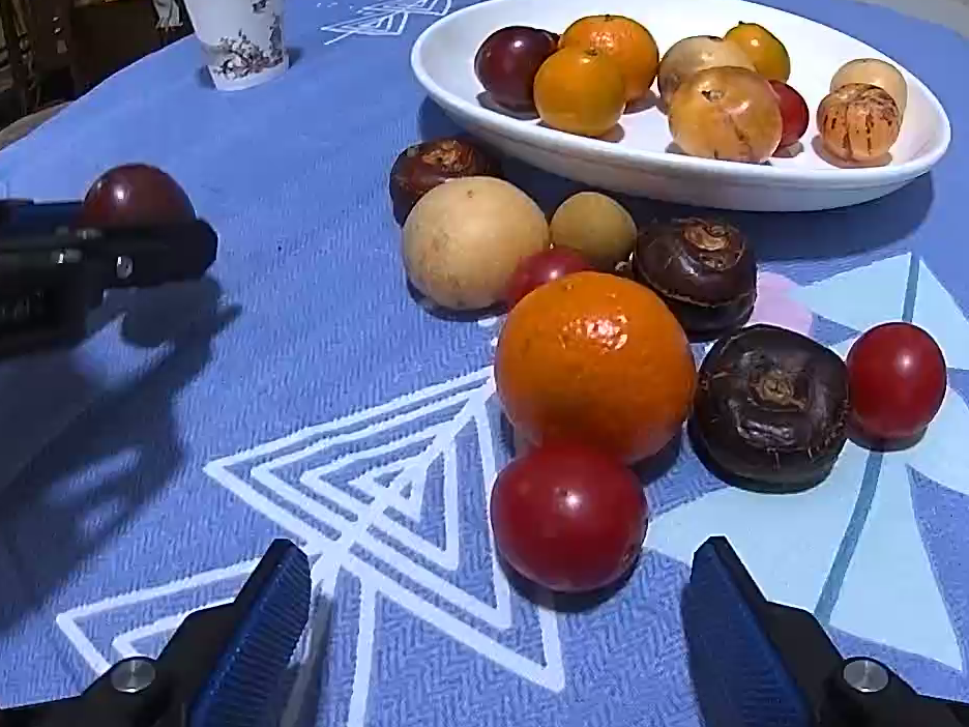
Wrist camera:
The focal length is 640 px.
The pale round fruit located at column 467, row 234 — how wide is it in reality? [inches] 1.7 in
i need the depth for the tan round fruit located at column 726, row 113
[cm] 20.2 cm
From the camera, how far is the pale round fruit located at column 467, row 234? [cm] 17.9 cm
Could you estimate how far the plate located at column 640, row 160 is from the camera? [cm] 18.4 cm
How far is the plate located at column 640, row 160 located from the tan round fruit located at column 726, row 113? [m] 0.050 m
